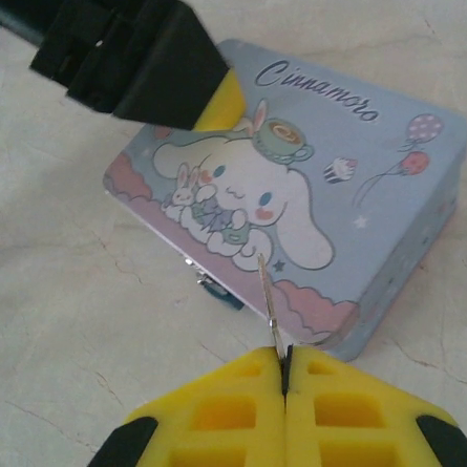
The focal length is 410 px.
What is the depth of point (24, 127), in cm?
43.2
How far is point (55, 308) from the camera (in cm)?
31.2
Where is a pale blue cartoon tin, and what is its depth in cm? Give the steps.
Pixel: (331, 183)
Opposite edges: (219, 282), (355, 78)
Size in the image = sqrt((355 - 219)**2 + (282 - 78)**2) = 245 px
True size ~ 12.5 cm
Depth = focal length * true size / size in the image = 410 * 12.5 / 245 = 20.9 cm
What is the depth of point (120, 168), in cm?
24.2
